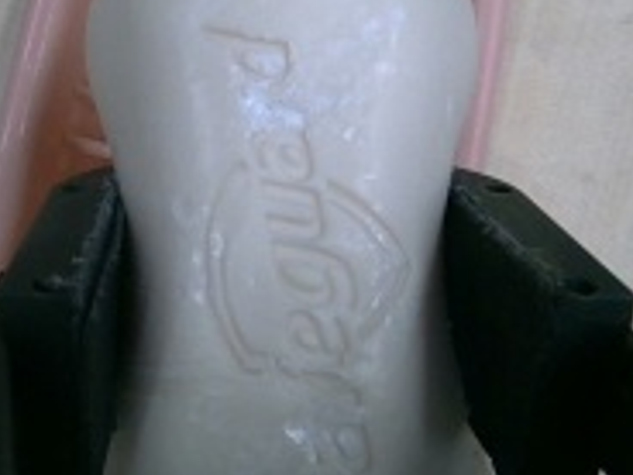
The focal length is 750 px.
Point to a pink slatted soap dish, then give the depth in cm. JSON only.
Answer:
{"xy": [53, 25], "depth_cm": 13.0}

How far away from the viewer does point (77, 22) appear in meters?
0.133

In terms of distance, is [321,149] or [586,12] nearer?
[321,149]

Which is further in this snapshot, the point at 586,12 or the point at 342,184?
the point at 586,12

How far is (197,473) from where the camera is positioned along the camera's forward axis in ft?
0.230

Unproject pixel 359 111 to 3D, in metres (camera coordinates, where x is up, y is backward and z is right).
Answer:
(0.012, -0.075, 0.004)

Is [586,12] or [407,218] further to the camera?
[586,12]

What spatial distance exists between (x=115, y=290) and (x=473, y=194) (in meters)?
0.042

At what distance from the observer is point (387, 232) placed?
2.96 inches

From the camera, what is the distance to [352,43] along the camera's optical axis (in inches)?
2.94

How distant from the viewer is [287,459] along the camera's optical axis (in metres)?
0.071

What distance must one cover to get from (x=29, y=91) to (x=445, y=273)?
0.273 feet

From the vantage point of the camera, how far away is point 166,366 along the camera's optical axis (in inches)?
2.82

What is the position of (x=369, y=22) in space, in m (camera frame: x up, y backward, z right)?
(0.022, -0.076, 0.005)

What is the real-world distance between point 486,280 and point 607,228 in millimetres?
100

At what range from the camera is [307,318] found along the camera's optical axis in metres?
0.072

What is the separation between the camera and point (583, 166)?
17.0cm
